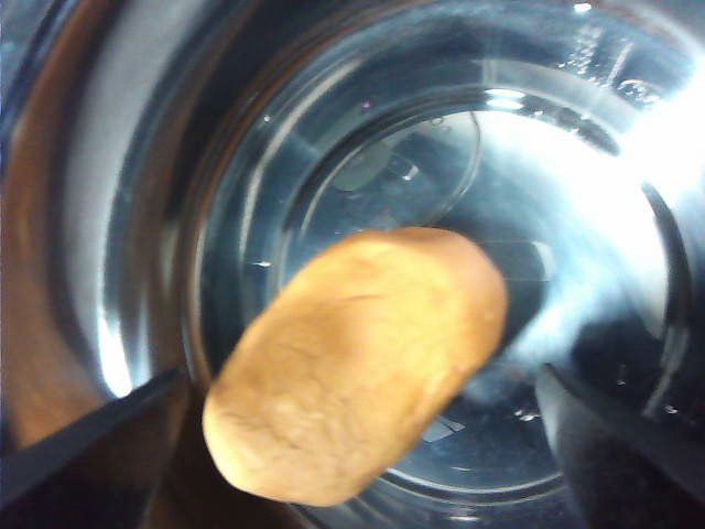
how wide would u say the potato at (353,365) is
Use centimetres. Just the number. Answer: 4.5
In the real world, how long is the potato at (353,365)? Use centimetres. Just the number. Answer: 7.8
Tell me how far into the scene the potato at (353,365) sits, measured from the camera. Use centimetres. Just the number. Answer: 10.8
